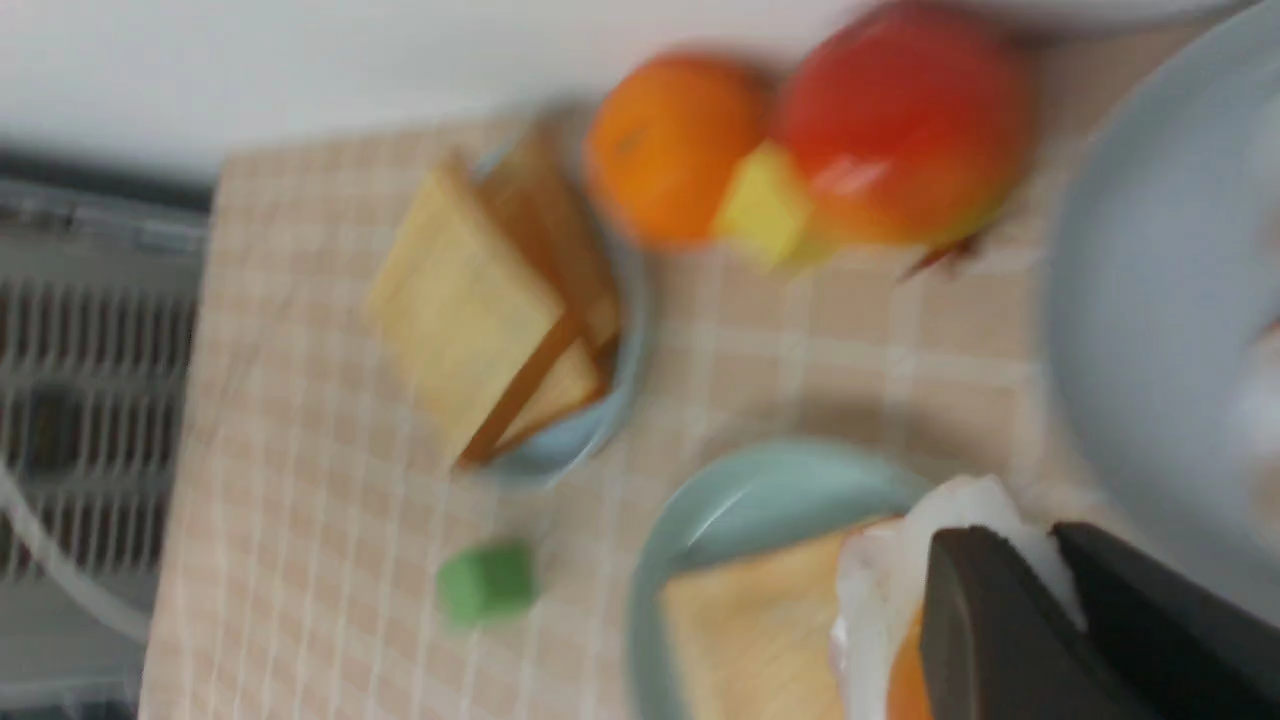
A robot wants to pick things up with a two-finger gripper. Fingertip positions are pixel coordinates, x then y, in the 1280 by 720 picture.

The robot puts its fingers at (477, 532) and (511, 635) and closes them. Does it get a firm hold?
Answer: Yes

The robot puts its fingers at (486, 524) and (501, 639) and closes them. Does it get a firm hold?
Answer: Yes

